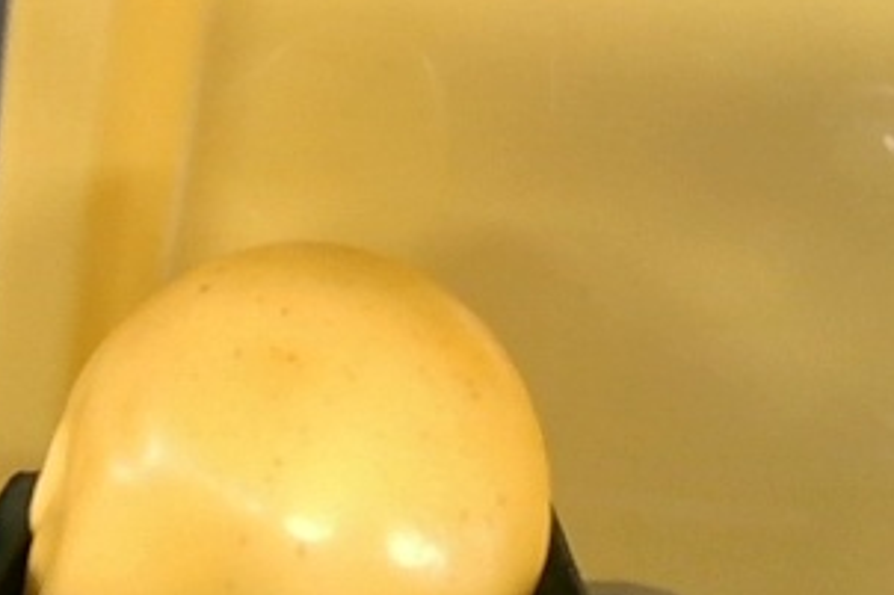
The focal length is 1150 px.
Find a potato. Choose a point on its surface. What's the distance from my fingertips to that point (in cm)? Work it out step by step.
Where the fingertips would meet: at (277, 573), depth ≈ 16.4 cm
Potato: at (288, 498), depth ≈ 11.6 cm
Forward = object depth − fingertip depth = 11.6 − 16.4 = -4.8 cm
Right of the fingertips ≈ 0.4 cm
Down from the fingertips ≈ -2.6 cm
Total distance = √(forward² + right² + down²) = √((-4.8)² + 0.4² + (-2.6)²) = 5.5 cm
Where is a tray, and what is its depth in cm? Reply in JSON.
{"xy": [637, 161], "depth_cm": 19.2}
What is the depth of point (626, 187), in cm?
19.3
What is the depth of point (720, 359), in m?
0.202
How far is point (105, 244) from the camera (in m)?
0.173
